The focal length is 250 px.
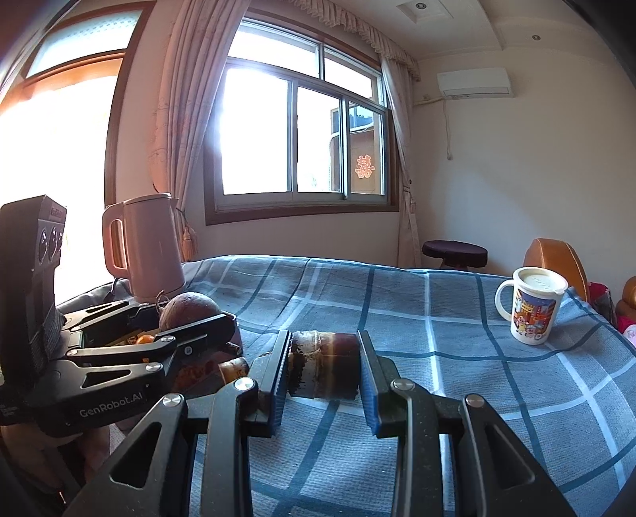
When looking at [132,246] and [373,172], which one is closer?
[132,246]

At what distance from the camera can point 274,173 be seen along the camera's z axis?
147.1 cm

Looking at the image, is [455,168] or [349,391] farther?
[455,168]

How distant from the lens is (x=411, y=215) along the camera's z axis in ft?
7.430

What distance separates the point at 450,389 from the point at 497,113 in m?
2.570

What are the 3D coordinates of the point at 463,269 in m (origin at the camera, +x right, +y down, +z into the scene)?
(1.204, -0.035, 1.817)

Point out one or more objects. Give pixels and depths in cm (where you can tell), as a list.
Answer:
- tangerine [143, 338]
- tablecloth [437, 318]: 35.7 cm
- purple fruit [189, 308]: 13.7 cm

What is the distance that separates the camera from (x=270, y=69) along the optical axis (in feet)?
3.827

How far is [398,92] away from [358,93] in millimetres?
389

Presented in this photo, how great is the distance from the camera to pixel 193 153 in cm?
92.2

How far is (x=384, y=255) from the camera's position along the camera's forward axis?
230.1cm

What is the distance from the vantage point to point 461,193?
2.030 m

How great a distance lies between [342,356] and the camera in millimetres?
98

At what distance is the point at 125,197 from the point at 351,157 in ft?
5.446

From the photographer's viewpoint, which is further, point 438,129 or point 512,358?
point 438,129

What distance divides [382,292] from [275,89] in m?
1.605

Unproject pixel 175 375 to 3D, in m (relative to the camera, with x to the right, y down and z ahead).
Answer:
(-0.070, 0.049, 0.095)

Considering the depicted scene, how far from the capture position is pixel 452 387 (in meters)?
0.204
